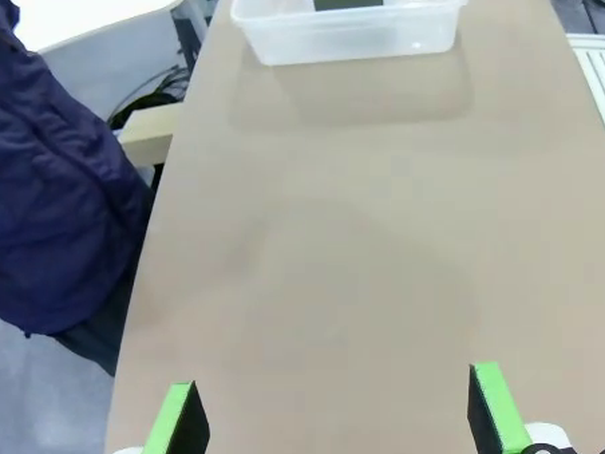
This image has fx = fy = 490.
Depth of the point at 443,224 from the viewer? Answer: 20.6 inches
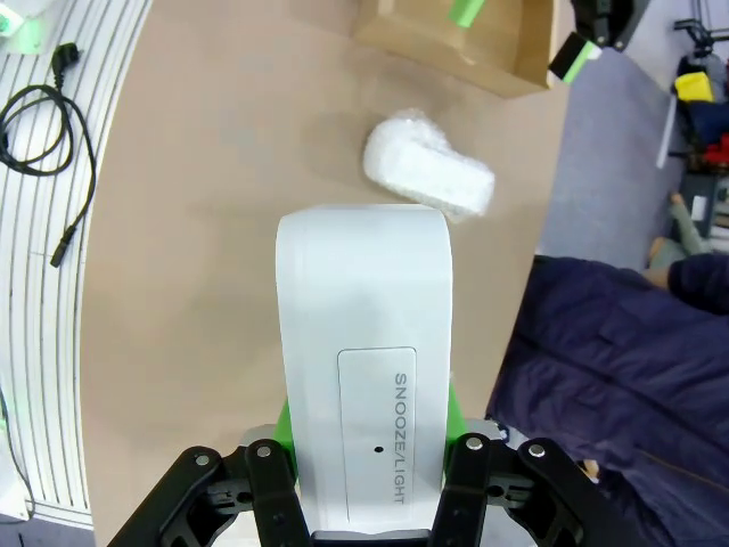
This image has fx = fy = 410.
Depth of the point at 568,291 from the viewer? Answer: 26.2 inches
